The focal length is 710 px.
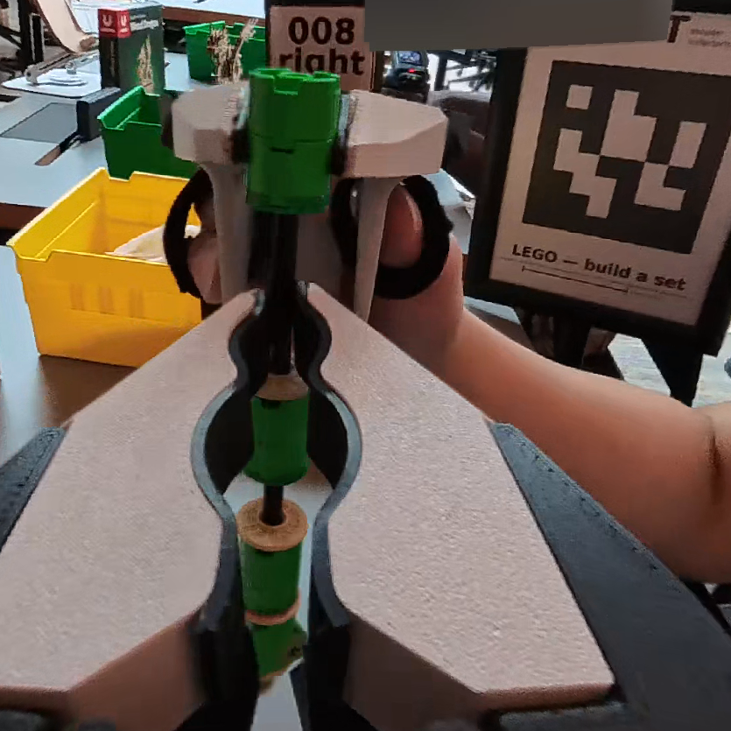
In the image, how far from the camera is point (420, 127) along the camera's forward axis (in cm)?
15.5

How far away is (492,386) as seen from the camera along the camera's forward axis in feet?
1.146

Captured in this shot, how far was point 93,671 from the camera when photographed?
0.063 m

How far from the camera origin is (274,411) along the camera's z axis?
14.2 centimetres

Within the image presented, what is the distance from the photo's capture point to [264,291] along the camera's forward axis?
0.417 feet

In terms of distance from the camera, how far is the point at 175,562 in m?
0.075
